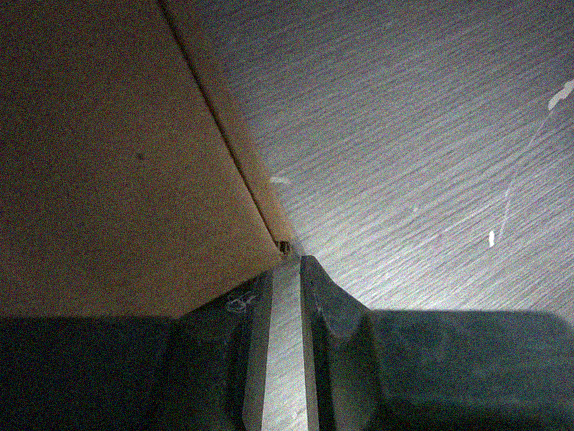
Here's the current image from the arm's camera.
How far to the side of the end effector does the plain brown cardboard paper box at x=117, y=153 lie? 2.2 inches left
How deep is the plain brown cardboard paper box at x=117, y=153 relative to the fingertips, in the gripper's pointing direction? 0.4 inches
